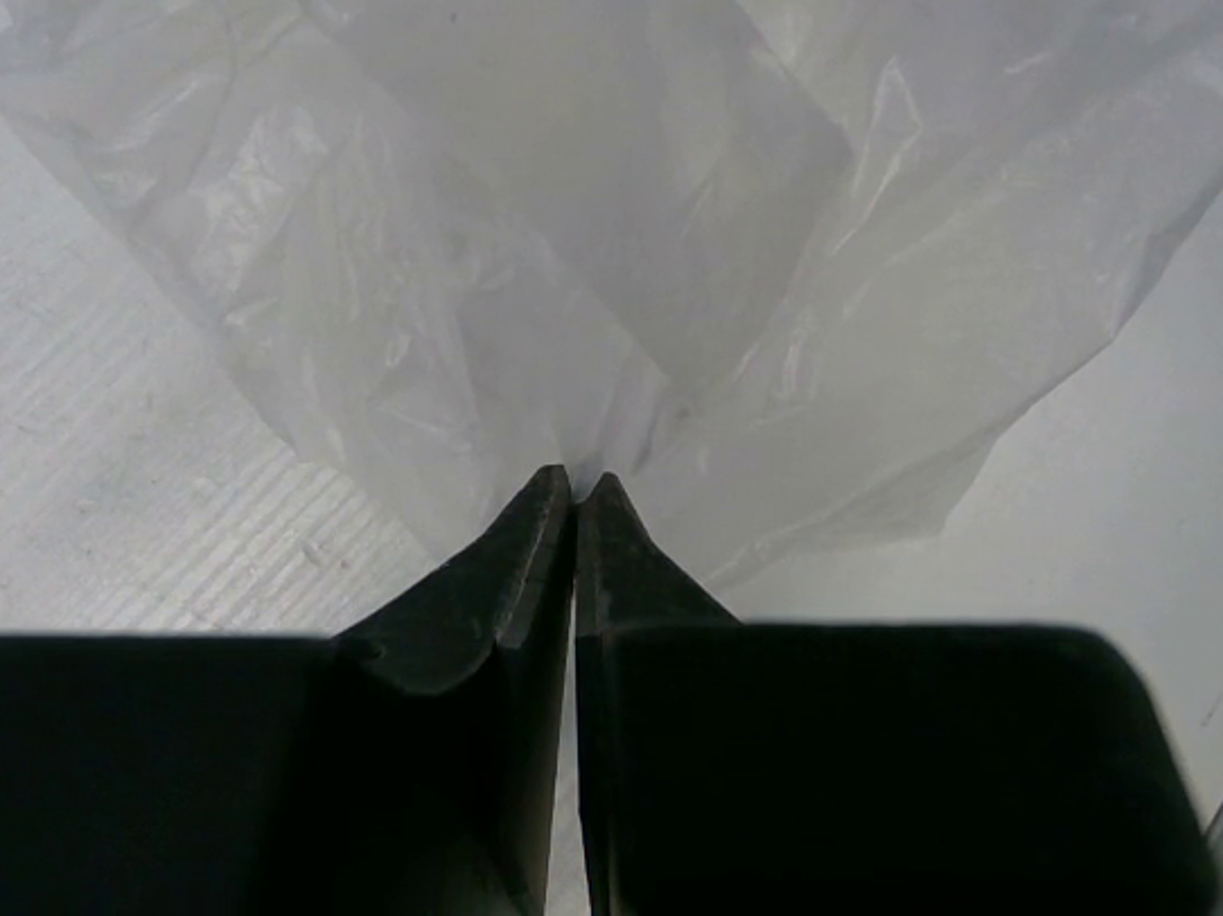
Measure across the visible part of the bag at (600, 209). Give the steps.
True size ~ 32.4 cm
Opposite edges: (89, 209), (1206, 209)
Size in the image = 1206 - 89 = 1117 px
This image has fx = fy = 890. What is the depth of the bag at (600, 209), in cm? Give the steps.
Depth = focal length * true size / size in the image = 890 * 32.4 / 1117 = 25.8 cm
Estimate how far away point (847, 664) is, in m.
0.034
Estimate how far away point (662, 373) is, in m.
0.224
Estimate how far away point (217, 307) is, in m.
0.209
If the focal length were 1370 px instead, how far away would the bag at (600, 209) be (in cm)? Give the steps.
Depth = focal length * true size / size in the image = 1370 * 32.4 / 1117 = 39.7 cm
